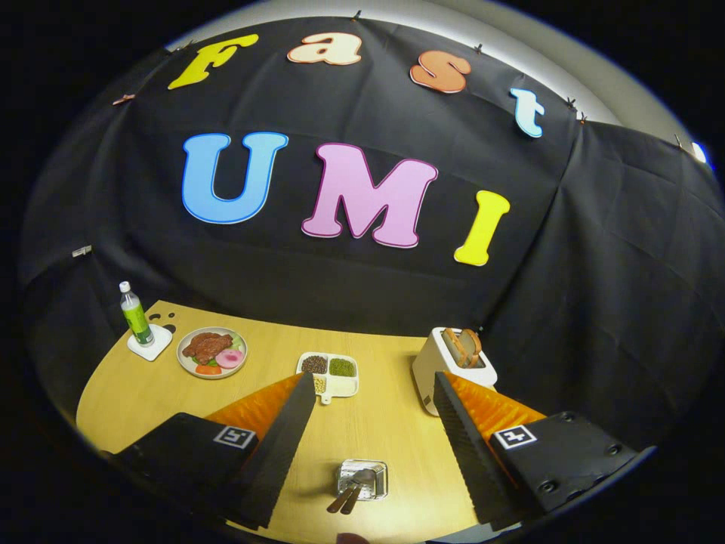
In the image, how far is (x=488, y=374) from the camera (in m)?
0.437

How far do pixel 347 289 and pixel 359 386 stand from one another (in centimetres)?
36.3

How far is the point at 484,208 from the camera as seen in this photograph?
757 mm

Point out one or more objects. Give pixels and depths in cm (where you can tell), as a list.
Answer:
- wire cutlery holder (363, 478)
- tabletop (382, 431): 43.7 cm

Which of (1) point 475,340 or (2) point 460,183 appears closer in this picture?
(1) point 475,340

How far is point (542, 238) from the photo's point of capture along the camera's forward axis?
2.744ft

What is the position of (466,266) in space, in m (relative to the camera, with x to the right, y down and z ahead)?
(0.376, -0.026, 0.844)

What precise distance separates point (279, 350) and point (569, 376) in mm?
1069

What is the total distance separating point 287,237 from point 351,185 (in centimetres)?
25.4

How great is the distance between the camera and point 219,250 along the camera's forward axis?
687 millimetres

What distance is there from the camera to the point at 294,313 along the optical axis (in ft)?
2.710

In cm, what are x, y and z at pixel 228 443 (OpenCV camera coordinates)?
(-4.8, 6.6, 5.5)

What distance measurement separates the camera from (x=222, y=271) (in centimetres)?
71.8

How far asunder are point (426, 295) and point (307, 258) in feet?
1.459

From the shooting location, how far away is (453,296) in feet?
2.942

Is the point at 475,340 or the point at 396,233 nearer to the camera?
the point at 475,340

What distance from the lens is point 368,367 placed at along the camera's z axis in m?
0.656

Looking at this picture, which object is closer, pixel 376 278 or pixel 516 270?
pixel 376 278
